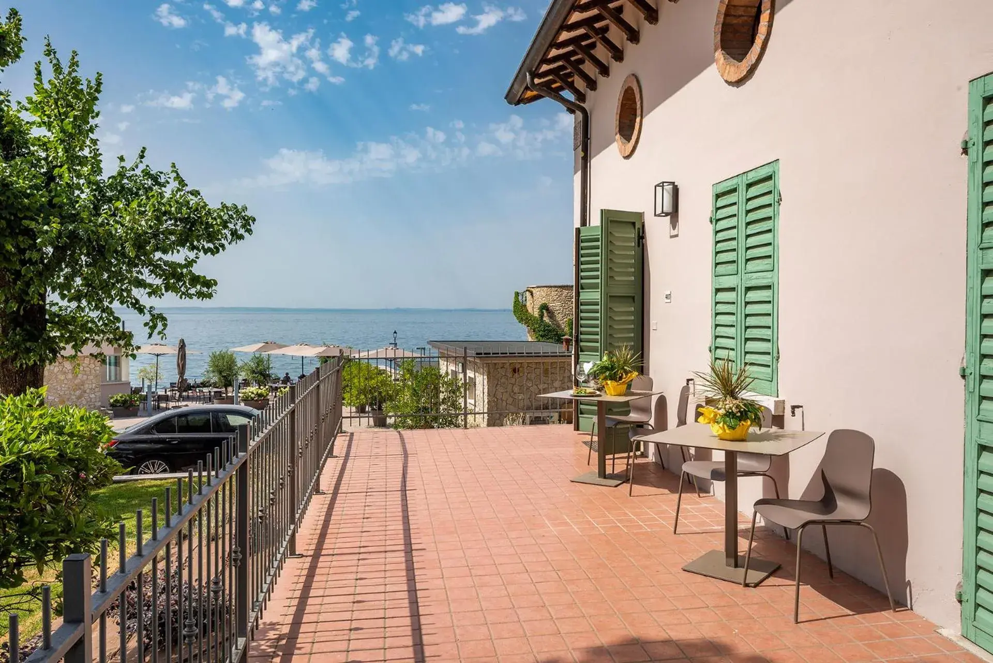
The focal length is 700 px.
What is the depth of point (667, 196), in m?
6.980
